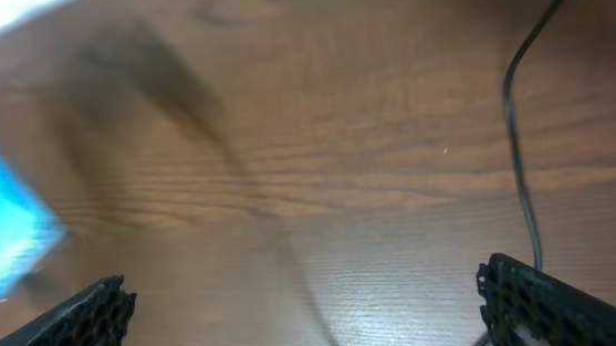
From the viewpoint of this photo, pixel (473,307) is 9.0 cm away.
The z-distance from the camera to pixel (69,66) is 50.0 cm.
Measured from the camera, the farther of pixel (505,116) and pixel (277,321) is pixel (277,321).
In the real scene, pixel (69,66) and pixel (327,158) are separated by 41.9 cm, point to point.
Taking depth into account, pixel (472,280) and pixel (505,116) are 13.9 cm apart.
